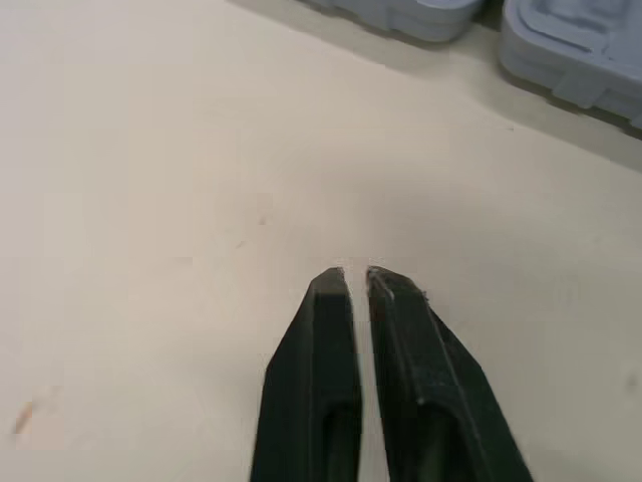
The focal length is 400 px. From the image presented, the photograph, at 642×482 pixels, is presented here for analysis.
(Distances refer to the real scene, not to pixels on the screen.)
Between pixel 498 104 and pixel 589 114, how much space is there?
0.031 metres

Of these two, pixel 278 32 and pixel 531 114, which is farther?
pixel 278 32

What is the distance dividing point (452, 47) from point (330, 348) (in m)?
0.138

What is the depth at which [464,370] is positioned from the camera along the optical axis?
2.55 inches

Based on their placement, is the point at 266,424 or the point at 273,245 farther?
the point at 273,245

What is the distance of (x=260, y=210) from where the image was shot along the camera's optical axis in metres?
0.138

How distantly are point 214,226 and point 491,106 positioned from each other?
0.358 ft

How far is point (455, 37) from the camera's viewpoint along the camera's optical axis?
6.09 inches

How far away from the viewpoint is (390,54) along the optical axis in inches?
6.19

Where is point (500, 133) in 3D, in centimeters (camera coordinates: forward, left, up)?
(14.2, -6.2, 3.9)

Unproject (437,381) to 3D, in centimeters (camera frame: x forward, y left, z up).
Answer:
(6.1, -1.7, -2.1)

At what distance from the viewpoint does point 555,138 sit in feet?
0.456

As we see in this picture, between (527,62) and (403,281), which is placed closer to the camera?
(403,281)

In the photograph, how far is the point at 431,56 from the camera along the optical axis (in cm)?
15.4

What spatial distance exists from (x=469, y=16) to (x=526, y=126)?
0.045 m

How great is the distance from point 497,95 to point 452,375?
120mm

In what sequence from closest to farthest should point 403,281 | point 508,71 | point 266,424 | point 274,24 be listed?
point 266,424
point 403,281
point 508,71
point 274,24

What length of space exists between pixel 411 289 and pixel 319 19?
13.7 centimetres

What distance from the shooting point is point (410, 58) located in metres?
0.155

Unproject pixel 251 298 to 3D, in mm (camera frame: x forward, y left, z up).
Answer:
(126, 24, -18)

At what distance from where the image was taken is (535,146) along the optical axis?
139mm

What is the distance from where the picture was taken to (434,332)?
7.0cm

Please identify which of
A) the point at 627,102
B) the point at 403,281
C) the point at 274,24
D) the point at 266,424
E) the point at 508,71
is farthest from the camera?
the point at 274,24
